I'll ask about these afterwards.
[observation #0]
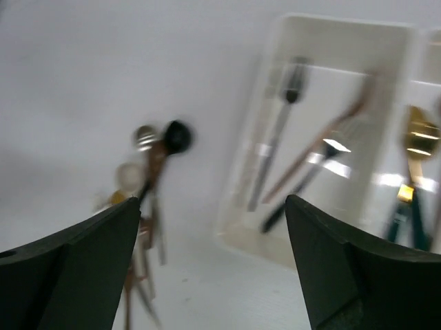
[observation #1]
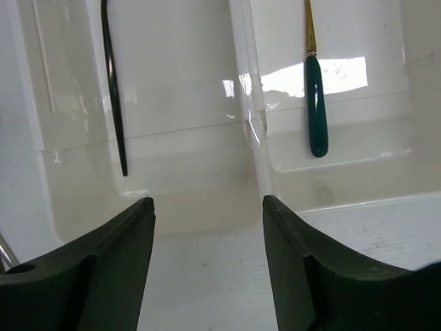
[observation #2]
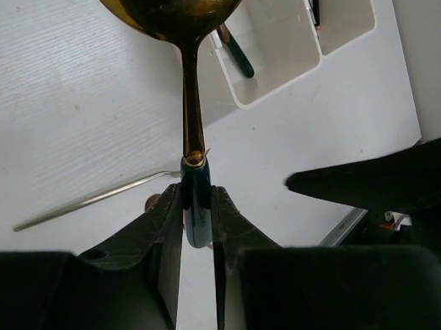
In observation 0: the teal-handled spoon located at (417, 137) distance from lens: 0.32 m.
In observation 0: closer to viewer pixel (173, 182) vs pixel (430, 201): Pixel (430, 201).
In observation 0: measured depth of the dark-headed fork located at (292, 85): 0.37 m.
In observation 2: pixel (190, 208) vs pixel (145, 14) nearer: Pixel (145, 14).
